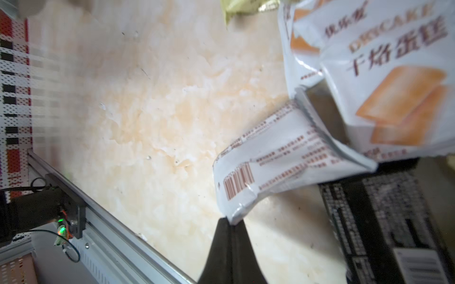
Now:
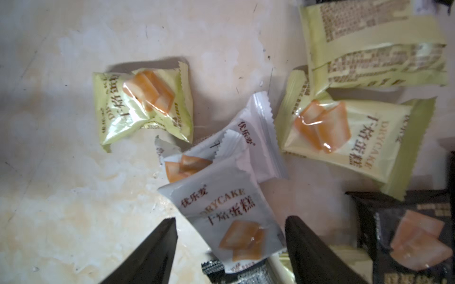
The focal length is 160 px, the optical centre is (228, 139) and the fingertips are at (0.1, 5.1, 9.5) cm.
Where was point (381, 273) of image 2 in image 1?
out of view
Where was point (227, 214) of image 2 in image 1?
[390, 51]
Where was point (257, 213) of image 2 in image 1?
[446, 53]
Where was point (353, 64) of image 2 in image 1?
out of view
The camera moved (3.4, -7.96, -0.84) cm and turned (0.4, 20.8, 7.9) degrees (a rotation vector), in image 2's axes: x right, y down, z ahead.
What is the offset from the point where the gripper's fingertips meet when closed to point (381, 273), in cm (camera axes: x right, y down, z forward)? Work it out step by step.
Match in image 1: out of view, so can't triangulate
Depth by eye ≈ 9.6 cm
Right of the camera ≈ 9.2 cm
Down from the camera ≈ 7.6 cm
From the fingertips = (right, down, depth) - fingertips = (9.2, 7.6, 9.6) - (0.1, 5.1, 9.5) = (9.1, 2.5, 0.1) cm
Between the fingers? no
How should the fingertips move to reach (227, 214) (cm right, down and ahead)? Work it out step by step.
Match in image 1: (390, 51)
Lens distortion: small
Without the rotation = (390, 51) rotated by (-0.4, -20.8, -7.9) degrees = (291, 58)
Parallax in y = 58 - 214 = -156 px
Pixels from centre = 58 - 139 = -81 px
Depth = (focal length × move down - pixels from centre × move ahead) / parallax = (160 × (-7.96) - (-81) × (-0.84)) / (-156) = (-1273.6 - 68.04) / (-156) = -1341.64 / (-156) = 8.6 cm
Right of the camera ≈ 0.0 cm
Down from the camera ≈ 3.8 cm
From the fingertips = (right, down, depth) - fingertips = (0.0, 3.8, 8.6) - (0.1, 5.1, 9.5) = (-0.1, -1.3, -0.9) cm
Between the fingers? maybe
